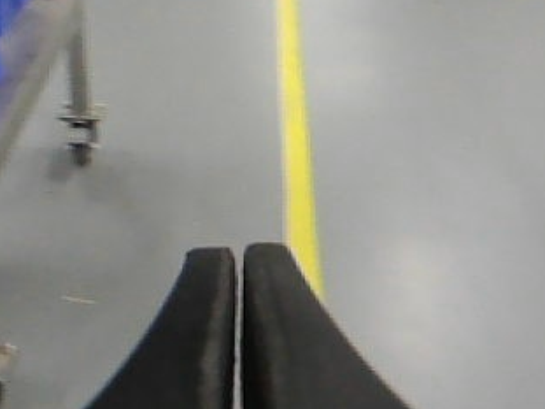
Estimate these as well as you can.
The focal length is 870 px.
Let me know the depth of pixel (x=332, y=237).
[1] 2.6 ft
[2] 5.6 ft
2

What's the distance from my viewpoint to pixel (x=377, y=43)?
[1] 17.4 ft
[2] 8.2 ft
2

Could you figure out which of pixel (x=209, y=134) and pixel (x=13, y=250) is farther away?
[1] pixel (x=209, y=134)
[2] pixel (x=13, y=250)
1

